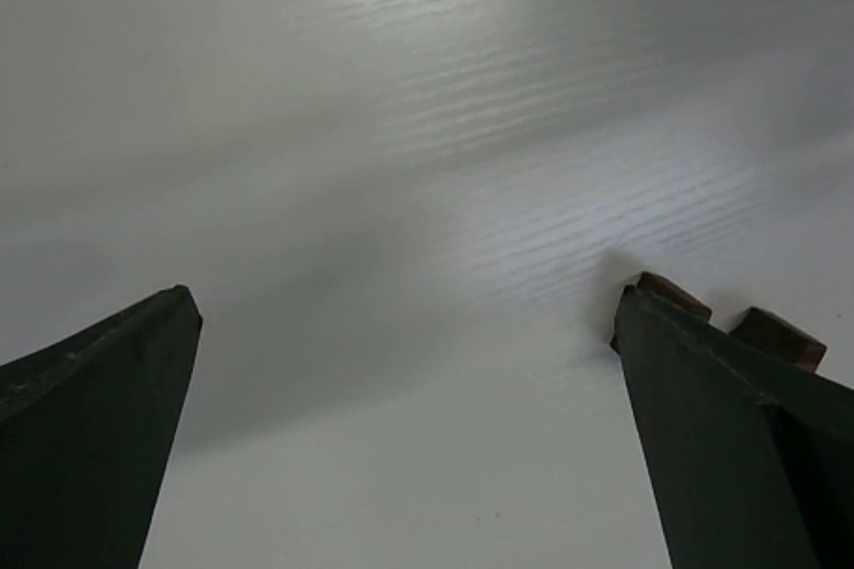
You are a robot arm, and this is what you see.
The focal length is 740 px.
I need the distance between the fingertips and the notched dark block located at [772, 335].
~6.4 inches
